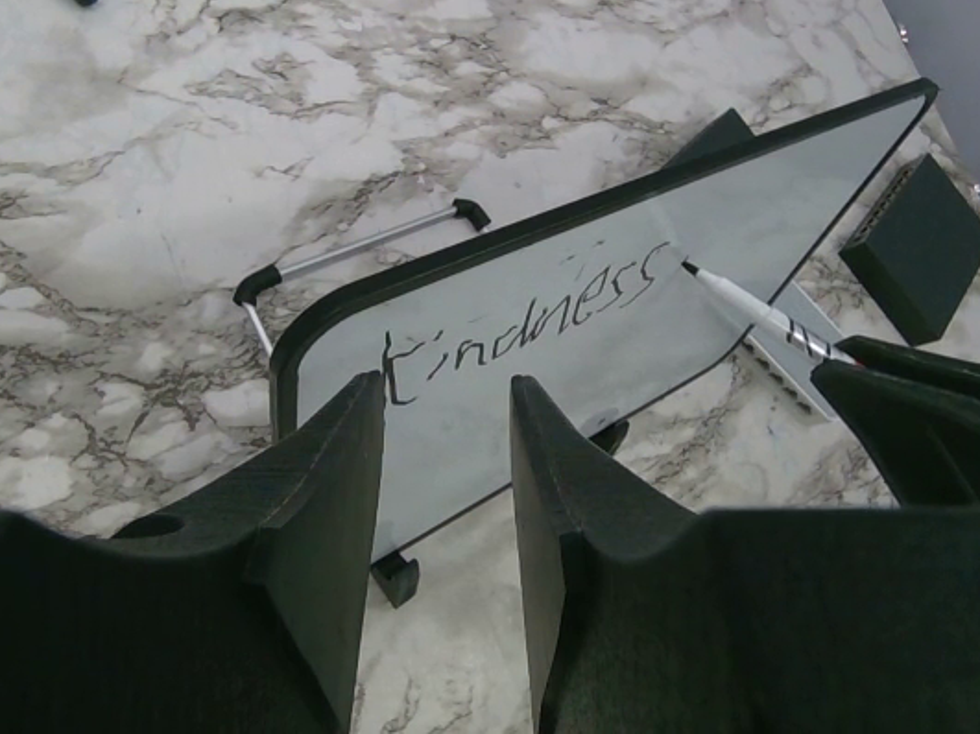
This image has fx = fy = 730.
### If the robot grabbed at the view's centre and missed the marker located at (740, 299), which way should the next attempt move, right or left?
Right

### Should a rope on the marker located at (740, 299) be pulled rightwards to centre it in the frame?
No

